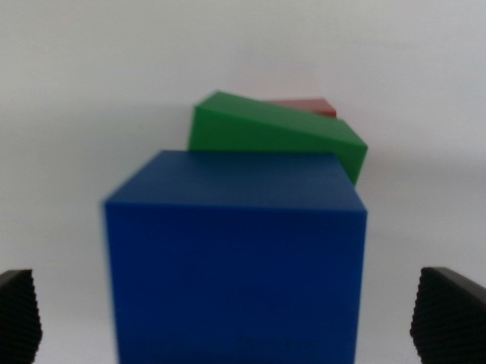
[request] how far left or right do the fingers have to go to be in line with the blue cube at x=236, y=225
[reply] 0.1 centimeters right
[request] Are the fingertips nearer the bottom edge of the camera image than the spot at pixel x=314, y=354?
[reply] no
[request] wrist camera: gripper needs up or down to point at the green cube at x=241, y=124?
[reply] up
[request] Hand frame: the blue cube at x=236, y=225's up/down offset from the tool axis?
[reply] 2.0 centimeters up
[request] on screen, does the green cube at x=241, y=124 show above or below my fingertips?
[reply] above
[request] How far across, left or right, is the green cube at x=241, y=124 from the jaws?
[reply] 0.5 centimeters right
